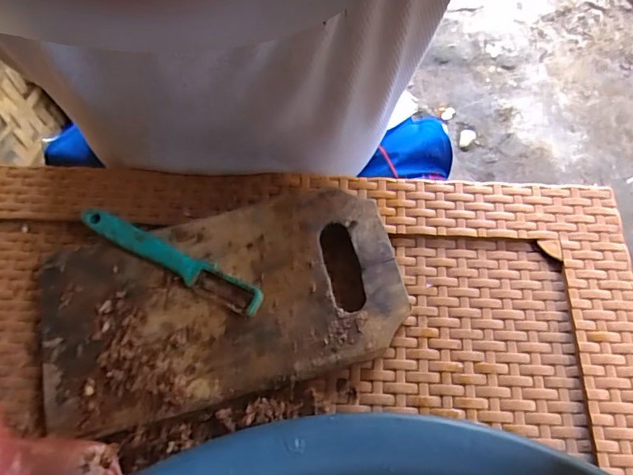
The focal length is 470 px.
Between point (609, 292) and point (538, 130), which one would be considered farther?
point (538, 130)

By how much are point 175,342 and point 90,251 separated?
4.58 inches

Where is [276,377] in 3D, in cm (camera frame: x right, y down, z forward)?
(-3.0, 10.6, 36.0)

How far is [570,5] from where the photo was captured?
1.58 metres

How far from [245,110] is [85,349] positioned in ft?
0.73

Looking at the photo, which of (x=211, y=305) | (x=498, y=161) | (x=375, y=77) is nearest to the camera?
(x=375, y=77)

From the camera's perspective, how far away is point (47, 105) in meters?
1.12

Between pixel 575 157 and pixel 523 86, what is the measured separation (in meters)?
0.30

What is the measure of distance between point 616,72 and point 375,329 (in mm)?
1573

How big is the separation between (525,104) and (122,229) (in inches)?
53.61

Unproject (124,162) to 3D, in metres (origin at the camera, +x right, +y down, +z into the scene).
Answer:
(-0.185, -0.073, 0.477)

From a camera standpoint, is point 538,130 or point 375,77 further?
point 538,130

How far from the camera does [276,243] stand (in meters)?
0.40

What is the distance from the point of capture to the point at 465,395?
35.8cm

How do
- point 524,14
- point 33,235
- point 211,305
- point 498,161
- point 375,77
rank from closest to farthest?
point 375,77 < point 211,305 < point 33,235 < point 498,161 < point 524,14

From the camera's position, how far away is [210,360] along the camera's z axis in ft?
1.21

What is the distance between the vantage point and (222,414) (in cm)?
36.0

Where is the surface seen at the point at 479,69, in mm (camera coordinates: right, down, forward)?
(529, -547, 1499)

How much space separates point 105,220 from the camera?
16.33 inches

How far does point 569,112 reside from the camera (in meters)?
1.39

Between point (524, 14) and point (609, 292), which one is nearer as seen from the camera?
point (609, 292)

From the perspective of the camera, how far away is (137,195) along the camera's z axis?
454mm

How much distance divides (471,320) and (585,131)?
4.040ft
